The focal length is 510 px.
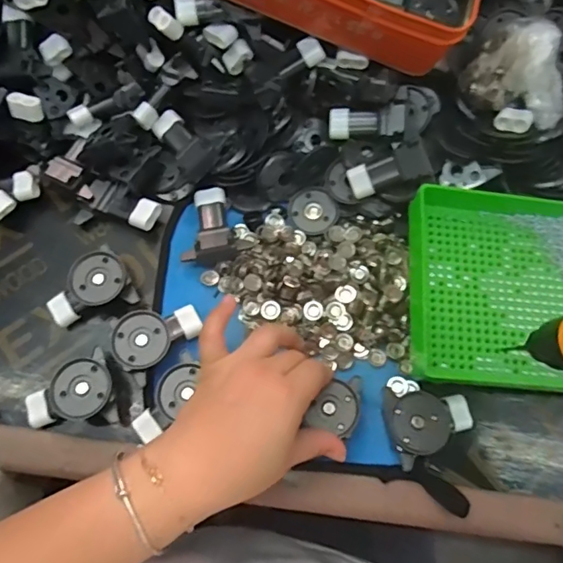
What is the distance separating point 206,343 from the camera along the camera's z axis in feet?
1.126

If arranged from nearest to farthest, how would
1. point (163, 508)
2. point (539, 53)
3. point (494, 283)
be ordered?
point (163, 508), point (539, 53), point (494, 283)

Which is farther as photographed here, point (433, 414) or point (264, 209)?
point (264, 209)

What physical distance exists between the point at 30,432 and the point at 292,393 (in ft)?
0.684

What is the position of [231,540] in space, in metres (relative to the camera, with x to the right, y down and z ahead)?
(-0.042, 0.217, 0.439)

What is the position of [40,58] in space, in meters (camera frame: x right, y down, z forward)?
(-0.206, -0.191, 0.435)

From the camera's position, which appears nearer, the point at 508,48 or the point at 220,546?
the point at 508,48

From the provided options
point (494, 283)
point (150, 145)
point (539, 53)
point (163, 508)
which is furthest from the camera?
point (150, 145)

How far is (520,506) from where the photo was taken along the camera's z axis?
0.372 meters

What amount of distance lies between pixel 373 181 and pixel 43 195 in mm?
285

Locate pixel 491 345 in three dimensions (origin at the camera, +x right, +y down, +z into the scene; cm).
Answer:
(15.9, 4.8, 38.6)

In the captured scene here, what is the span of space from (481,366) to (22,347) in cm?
35.6

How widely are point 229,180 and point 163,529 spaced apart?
26.5 cm

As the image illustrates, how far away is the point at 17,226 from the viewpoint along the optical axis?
17.44 inches

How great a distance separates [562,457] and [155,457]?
295 mm

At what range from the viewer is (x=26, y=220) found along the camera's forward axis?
0.446 m

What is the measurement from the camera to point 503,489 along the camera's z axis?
38.1cm

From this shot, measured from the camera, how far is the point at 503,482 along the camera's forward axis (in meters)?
0.382

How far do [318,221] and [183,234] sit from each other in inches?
4.57

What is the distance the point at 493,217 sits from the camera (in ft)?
1.369

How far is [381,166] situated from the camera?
16.16 inches

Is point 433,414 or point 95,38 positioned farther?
point 95,38

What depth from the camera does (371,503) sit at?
37.2 centimetres
